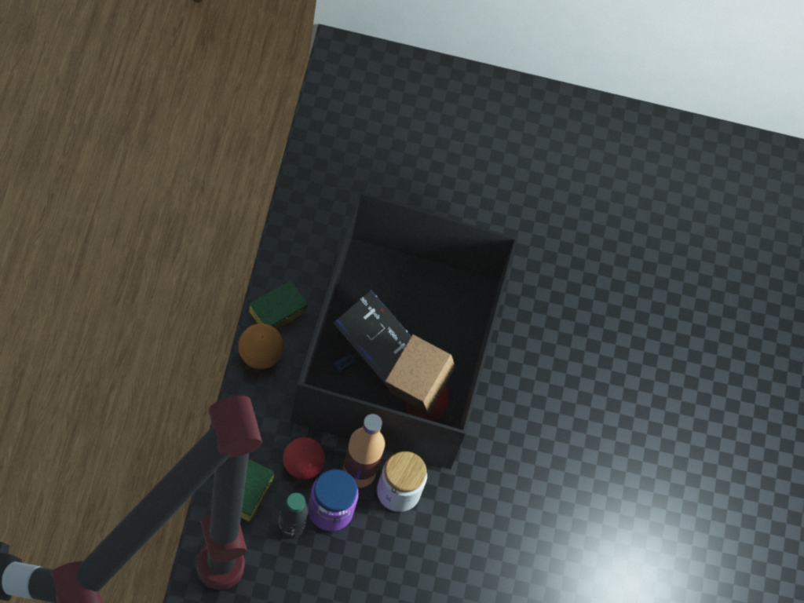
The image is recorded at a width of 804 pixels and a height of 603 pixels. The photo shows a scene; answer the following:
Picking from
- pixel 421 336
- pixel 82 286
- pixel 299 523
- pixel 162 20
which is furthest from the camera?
pixel 162 20

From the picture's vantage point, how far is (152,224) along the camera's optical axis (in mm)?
4423

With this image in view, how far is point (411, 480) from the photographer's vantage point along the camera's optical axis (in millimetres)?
3108

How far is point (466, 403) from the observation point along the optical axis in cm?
326.1

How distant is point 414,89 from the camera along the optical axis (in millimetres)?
3591

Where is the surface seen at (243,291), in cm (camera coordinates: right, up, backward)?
(-38.4, 2.4, -437.3)

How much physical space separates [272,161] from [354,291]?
124.0 cm

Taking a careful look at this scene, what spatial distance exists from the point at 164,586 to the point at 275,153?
1.157m

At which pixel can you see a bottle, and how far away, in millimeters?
(293, 516), 3062 millimeters

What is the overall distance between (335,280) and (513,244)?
1.077 ft

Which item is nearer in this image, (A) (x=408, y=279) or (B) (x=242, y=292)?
(A) (x=408, y=279)

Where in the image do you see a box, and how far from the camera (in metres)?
[420,374], 3.131 metres

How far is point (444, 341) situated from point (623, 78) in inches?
26.57

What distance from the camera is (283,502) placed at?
3078mm

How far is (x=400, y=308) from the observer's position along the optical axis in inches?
132.67

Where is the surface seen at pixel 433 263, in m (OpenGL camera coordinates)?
(0.059, 0.072, -3.420)

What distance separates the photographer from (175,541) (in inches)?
160.51

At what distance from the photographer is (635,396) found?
3352 mm

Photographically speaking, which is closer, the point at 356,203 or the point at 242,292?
the point at 356,203
